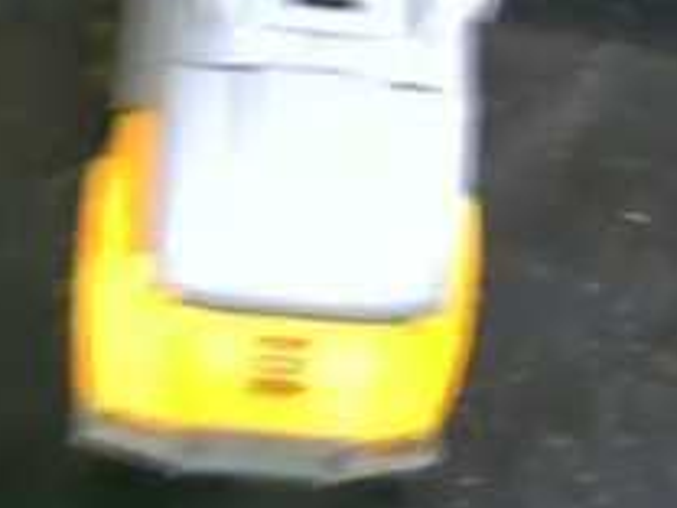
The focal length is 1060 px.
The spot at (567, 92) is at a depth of 212 millimetres.
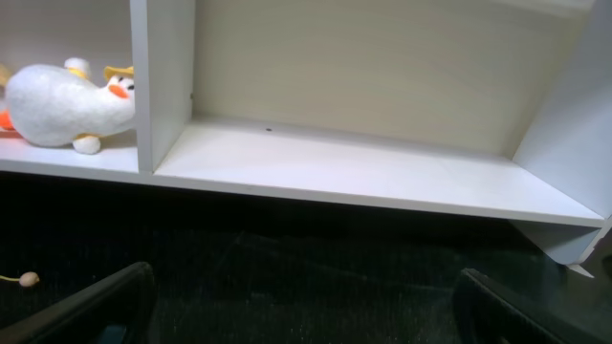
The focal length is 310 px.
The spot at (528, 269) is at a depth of 409 millimetres.
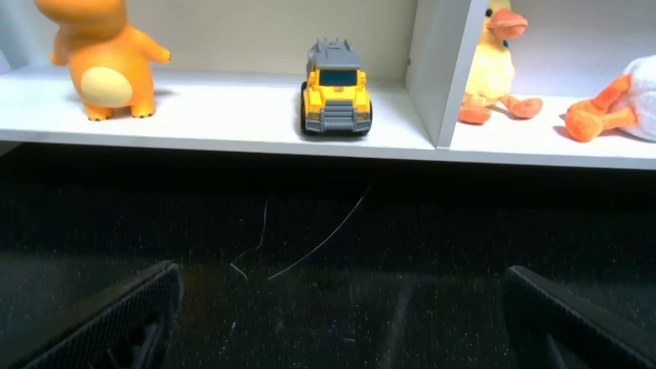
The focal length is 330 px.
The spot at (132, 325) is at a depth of 77 millimetres.
